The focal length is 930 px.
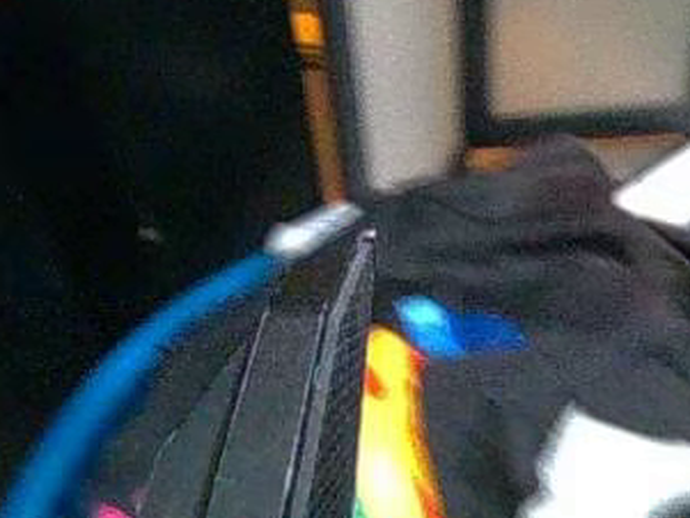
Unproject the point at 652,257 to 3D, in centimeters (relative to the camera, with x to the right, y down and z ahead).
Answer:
(12.2, 0.0, 36.1)

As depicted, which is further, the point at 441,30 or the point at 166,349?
the point at 441,30

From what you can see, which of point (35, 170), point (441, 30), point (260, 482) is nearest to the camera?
point (260, 482)

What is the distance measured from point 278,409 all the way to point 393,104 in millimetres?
856

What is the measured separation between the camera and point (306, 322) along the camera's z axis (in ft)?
0.302

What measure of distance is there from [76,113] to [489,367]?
0.200 meters

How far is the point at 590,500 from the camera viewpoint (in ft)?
0.818

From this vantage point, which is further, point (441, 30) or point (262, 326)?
point (441, 30)

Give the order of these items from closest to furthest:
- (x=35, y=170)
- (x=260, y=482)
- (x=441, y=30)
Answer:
1. (x=260, y=482)
2. (x=35, y=170)
3. (x=441, y=30)

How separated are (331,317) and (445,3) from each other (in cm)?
92.6

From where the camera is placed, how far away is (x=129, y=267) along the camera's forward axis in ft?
1.477

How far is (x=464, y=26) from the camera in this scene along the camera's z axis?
3.306 ft

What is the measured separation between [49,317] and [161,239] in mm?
58

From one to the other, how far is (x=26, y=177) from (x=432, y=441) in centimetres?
20.5

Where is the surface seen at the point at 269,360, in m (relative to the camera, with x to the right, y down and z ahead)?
(-0.007, 0.009, 0.088)

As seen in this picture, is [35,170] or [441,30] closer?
[35,170]

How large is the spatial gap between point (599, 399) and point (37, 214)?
0.241 meters

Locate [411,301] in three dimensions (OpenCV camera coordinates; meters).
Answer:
(0.025, 0.015, 0.344)

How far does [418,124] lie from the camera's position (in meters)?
0.999

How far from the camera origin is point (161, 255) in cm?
45.8

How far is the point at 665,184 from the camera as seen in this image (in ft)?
3.651

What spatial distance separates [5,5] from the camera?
34.1 centimetres

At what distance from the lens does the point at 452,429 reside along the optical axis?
284 millimetres
